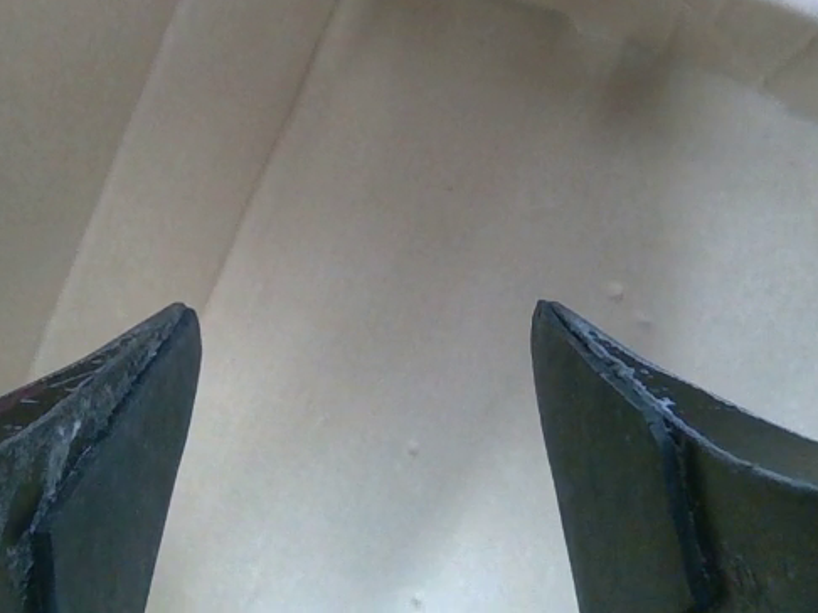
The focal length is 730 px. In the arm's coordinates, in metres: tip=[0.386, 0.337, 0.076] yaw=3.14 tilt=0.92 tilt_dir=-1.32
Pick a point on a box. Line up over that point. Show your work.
Box: at (791, 197)
Spot straight below the gripper: (431, 292)
Offset right in the image ≈ 0.089 m
Offset up in the image ≈ 0.025 m
Image right, in the arm's axes = (cos(yaw), sin(yaw)) = (cos(3.14), sin(3.14)) = (-1.000, 0.002)
Image up, in the arm's axes = (-sin(yaw), cos(yaw)) = (-0.002, -1.000)
Move = offset right * image right + offset up * image up = 0.089 * (-1.000, 0.002) + 0.025 * (-0.002, -1.000) = (-0.089, -0.025) m
Goal = tip + move = (0.386, 0.337) + (-0.089, -0.025) = (0.297, 0.312) m
Distance to move = sqrt((-0.089)^2 + (-0.025)^2) = 0.092 m
Lined up already (within 0.02 m)? 0.092 >= 0.02, so no
